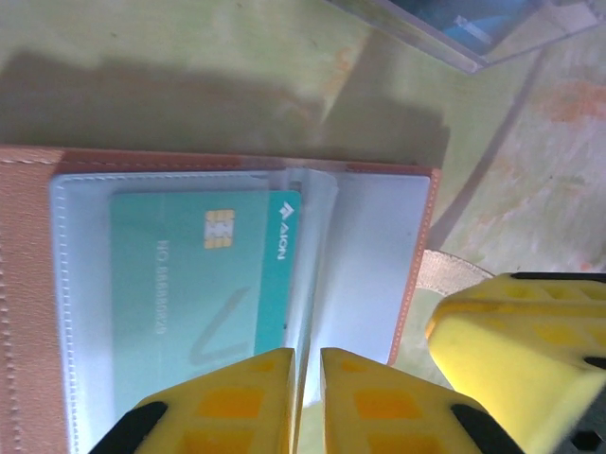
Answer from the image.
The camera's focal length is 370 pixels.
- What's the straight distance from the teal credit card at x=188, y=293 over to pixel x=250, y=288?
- Approximately 1.9 cm
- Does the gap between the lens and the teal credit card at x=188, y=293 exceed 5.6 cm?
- Yes
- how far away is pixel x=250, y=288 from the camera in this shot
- Approximately 11.3 cm
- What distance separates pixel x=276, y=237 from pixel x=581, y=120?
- Approximately 28.0 cm
